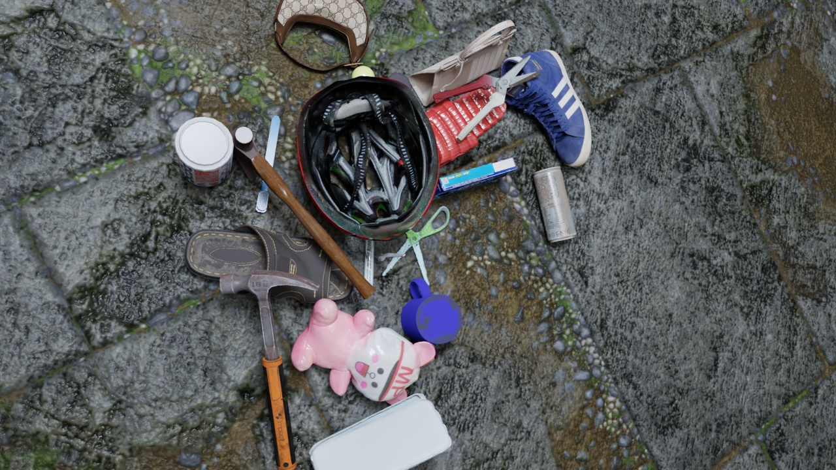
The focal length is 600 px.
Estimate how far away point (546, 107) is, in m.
1.060
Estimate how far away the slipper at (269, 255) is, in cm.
93.6
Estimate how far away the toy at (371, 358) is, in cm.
95.5
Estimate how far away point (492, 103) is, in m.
1.036
